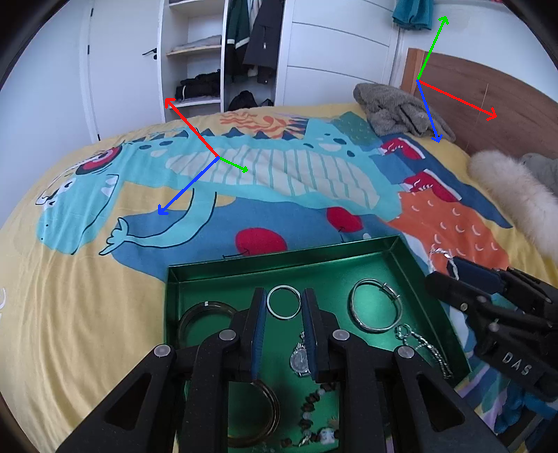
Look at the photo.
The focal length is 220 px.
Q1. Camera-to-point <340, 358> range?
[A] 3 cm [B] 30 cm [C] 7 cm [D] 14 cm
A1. [C] 7 cm

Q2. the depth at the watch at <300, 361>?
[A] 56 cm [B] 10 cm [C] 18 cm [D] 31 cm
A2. [C] 18 cm

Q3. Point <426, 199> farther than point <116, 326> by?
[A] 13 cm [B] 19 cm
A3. [B] 19 cm

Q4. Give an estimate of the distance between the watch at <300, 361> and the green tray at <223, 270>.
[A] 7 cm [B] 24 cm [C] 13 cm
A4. [C] 13 cm

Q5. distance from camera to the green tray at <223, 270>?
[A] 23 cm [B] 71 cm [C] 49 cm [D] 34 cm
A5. [A] 23 cm

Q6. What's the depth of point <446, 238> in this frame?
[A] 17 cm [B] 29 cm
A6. [B] 29 cm

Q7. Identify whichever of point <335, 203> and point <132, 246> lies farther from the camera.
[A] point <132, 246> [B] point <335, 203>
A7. [B] point <335, 203>

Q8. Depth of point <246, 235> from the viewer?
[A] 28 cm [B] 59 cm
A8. [A] 28 cm

